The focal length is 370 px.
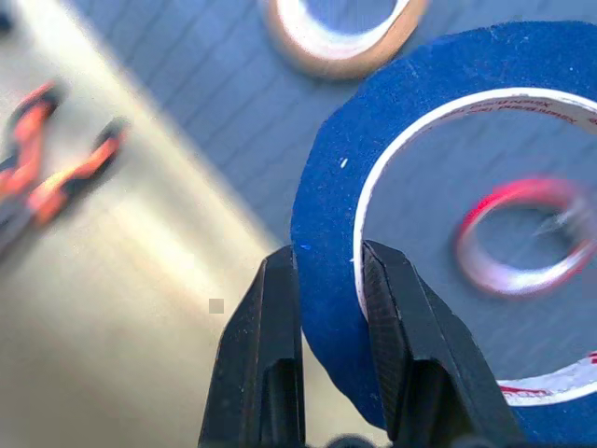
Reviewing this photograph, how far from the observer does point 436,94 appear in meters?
0.097

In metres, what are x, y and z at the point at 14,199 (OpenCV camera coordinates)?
(-0.160, -0.014, 0.207)

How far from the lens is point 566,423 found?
8.9cm

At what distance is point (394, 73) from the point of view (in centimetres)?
9.9

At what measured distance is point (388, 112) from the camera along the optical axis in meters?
0.097

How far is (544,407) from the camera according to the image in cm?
9.0

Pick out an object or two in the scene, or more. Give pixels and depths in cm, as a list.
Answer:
- blue tape (327, 188): 9.5 cm

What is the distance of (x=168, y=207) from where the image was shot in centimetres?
28.0

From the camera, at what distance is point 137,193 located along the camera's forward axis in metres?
0.269

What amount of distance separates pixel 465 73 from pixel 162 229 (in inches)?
9.07

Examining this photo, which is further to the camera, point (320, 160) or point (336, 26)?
point (336, 26)

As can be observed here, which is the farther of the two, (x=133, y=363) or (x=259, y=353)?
(x=133, y=363)

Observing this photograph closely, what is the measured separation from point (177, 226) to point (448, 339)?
9.69 inches

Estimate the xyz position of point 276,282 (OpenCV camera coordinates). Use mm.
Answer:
(-4, 13, 79)

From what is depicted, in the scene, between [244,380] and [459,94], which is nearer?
[244,380]

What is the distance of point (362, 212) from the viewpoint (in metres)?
0.094

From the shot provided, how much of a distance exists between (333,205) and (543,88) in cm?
6.4

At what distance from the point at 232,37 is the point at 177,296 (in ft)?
0.606
